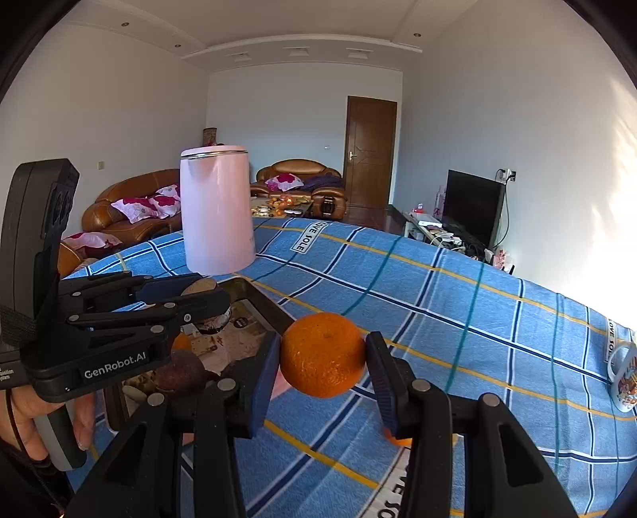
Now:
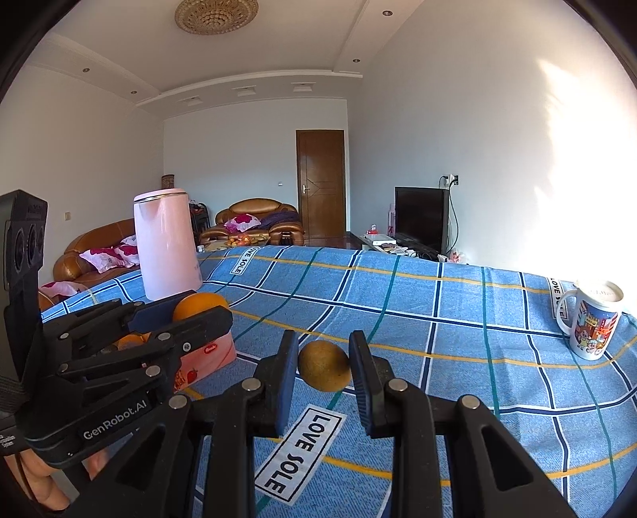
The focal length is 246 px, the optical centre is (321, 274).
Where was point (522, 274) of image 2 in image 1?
[588, 309]
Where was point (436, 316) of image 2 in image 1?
[514, 341]
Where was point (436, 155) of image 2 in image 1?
[496, 146]
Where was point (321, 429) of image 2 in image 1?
hidden
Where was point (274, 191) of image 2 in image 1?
[320, 154]
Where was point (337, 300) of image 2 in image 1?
[419, 305]
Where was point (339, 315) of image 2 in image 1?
[422, 325]
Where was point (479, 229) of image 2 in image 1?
[529, 232]
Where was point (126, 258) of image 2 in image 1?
[160, 209]
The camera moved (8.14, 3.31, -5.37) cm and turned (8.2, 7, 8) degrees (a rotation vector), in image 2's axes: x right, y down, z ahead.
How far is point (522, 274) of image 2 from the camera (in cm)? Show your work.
In image 1: (588, 309)
Lens distortion: too large to triangulate
Depth ~ 31.7 cm
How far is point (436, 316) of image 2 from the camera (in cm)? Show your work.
In image 1: (514, 341)
Lens distortion: too large to triangulate
Depth ~ 32.2 cm
